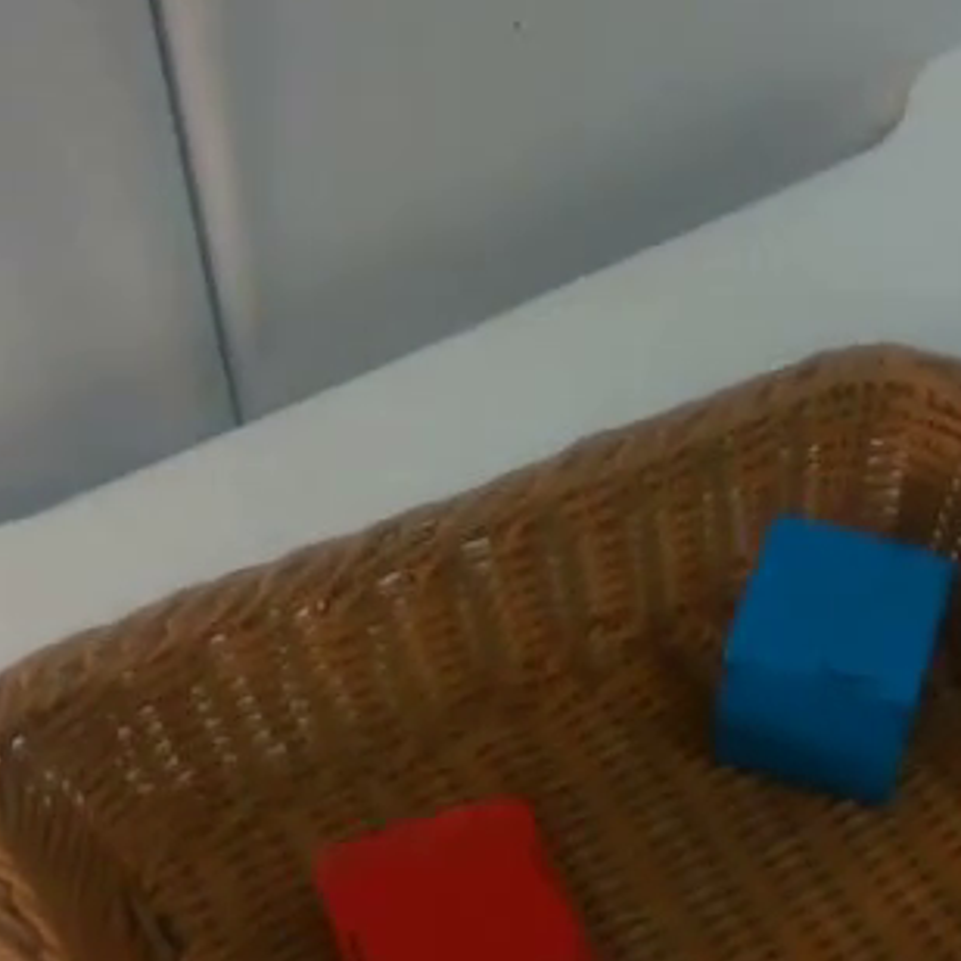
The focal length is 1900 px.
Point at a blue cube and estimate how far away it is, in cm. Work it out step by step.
Location: (841, 608)
Edges: (792, 782), (861, 534)
Apparent span = sqrt((861 - 792)^2 + (782 - 534)^2) = 257 px
Actual span ≈ 6.8 cm
Distance from the camera = focal length * actual span / apparent span = 1900 * 6.8 / 257 = 50.3 cm
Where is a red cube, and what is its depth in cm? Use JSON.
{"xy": [461, 937], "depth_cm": 42.0}
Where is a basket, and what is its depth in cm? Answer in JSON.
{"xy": [807, 953], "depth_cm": 48.5}
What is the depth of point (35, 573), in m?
0.545
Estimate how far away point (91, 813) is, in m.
0.464
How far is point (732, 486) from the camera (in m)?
0.523
